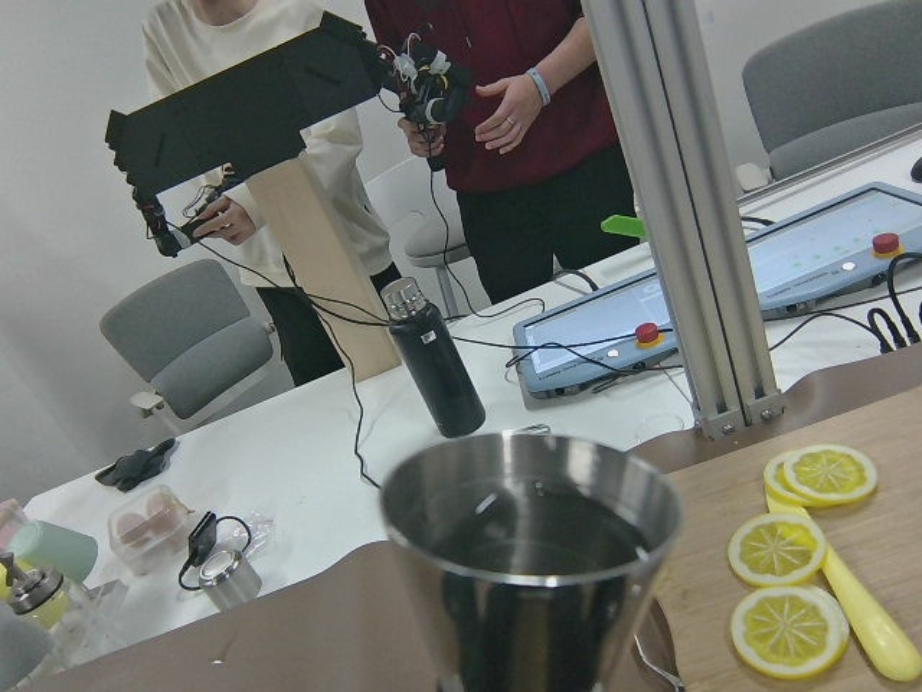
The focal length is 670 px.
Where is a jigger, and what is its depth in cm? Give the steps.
Pixel: (523, 606)
Edge pixels: (399, 561), (661, 561)
Apparent size = 661 − 399 = 262 px
Physical size ≈ 7.4 cm
Depth = focal length × physical size / apparent size = 670 × 7.4 / 262 = 18.9 cm
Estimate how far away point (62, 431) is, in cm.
254.2
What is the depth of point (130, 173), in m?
1.028
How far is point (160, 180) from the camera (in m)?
1.034
